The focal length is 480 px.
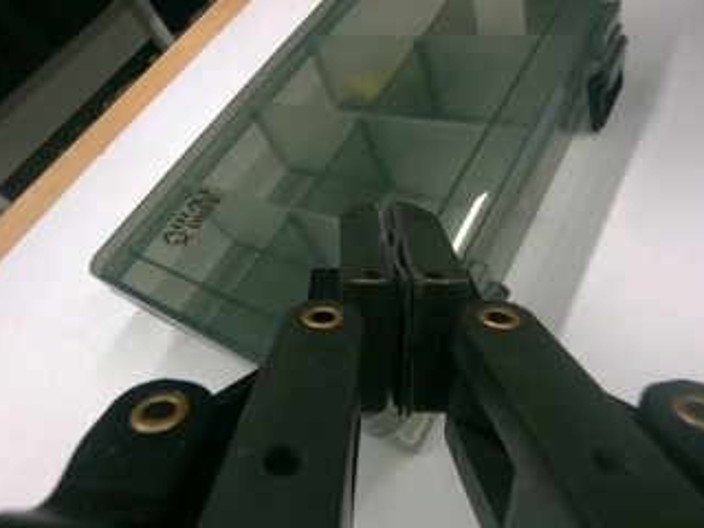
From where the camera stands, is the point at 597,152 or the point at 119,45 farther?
the point at 119,45

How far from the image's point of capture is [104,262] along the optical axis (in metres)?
0.178

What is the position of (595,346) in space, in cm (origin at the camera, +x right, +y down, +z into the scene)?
(7.4, 2.5, 14.5)

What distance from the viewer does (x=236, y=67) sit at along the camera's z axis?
0.338 m

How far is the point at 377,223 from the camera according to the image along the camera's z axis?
0.109 m

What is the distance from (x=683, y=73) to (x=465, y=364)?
0.631 ft

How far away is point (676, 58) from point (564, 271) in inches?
4.60

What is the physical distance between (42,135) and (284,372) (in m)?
1.741

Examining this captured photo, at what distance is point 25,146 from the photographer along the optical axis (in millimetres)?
1433

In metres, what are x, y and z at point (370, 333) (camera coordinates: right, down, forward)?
(0.003, 0.013, 0.087)

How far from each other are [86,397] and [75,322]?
1.90 inches

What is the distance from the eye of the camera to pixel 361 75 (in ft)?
0.755

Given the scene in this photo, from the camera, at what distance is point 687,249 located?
152 mm

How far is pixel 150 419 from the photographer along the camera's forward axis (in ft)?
0.201

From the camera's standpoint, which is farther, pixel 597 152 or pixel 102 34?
pixel 102 34

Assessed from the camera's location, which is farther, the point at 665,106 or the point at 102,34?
the point at 102,34

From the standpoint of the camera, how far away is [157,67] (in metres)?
0.438
